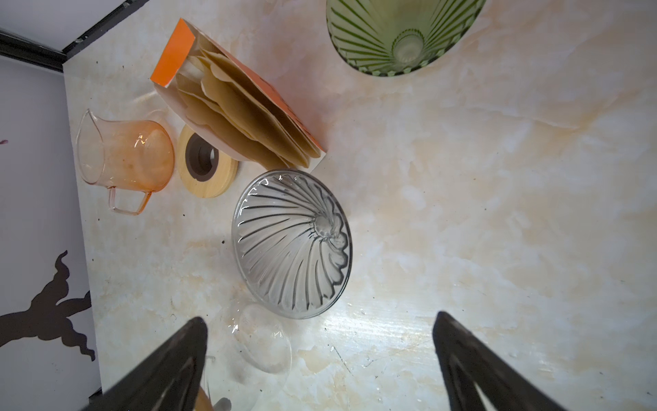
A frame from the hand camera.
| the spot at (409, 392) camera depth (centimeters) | 22.9 |
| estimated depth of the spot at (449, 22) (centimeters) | 13.7 |
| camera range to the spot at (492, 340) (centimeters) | 19.7 |
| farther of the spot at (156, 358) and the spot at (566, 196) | spot at (566, 196) |
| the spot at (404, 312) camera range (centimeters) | 22.6 |
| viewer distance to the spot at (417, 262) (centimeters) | 21.8 |
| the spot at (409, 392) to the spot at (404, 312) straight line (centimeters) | 7.7 |
